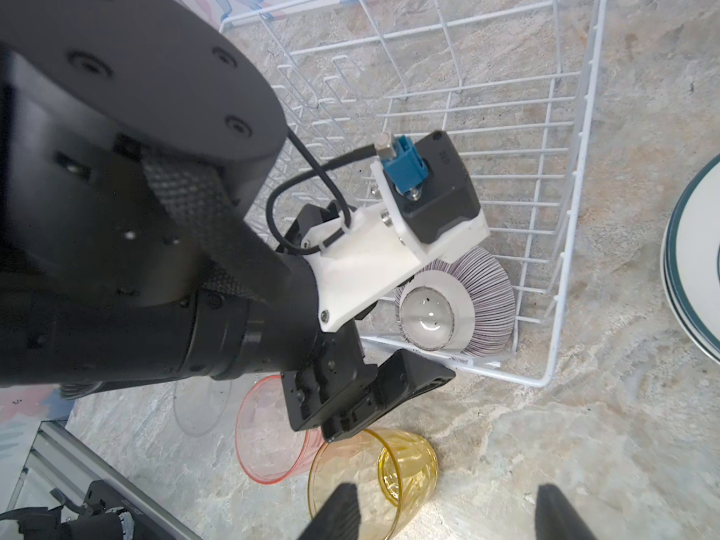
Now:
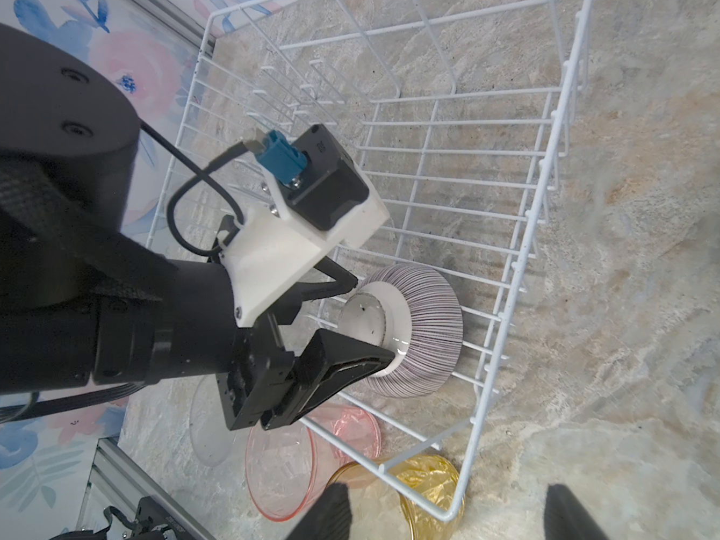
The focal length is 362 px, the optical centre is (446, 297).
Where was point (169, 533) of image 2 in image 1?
[125, 515]
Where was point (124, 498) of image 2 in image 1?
[70, 483]
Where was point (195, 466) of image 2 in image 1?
[160, 448]
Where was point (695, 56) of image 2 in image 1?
[645, 119]
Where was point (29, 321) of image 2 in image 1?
moved
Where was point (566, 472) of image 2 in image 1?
[527, 446]
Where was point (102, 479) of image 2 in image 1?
[42, 464]
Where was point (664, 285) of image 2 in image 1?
[613, 296]
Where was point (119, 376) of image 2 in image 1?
moved
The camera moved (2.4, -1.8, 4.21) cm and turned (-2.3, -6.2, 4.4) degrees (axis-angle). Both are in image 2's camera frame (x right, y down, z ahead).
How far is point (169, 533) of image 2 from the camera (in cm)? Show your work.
Match in image 1: (125, 515)
Lens distortion: small, but non-square pixels can throw off triangulation
Depth ≈ 47.2 cm
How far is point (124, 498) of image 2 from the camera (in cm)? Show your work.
Match in image 1: (70, 483)
Lens distortion: small, but non-square pixels can throw off triangulation
Depth ≈ 57.0 cm
